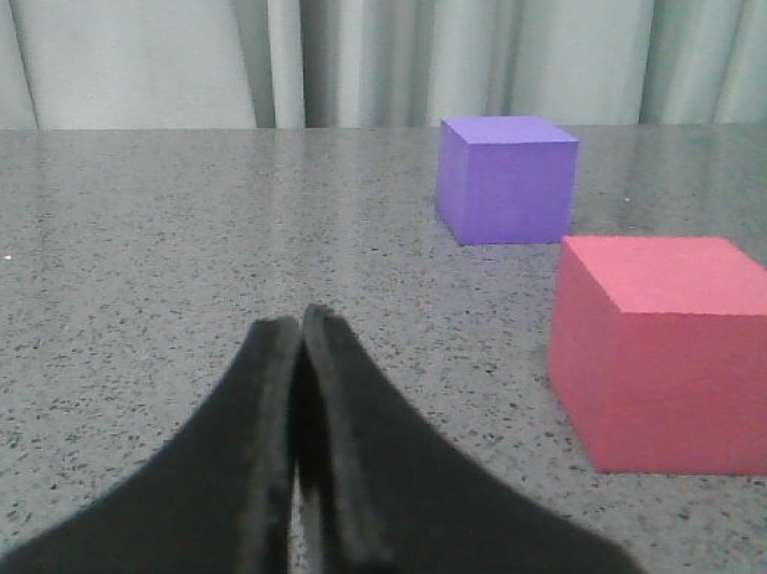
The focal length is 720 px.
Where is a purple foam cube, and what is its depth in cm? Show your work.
Pixel: (505, 177)
Endpoints: (437, 181), (574, 181)
Span in pixels = 574 − 437 = 137 px
True span ≈ 8.1 cm
Depth = focal length × true span ÷ span in pixels = 720 × 8.1 ÷ 137 = 42.6 cm
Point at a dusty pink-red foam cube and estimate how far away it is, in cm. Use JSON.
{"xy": [664, 349], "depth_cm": 21.9}
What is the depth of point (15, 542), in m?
0.208
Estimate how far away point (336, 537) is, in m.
0.069
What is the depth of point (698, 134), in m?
0.624
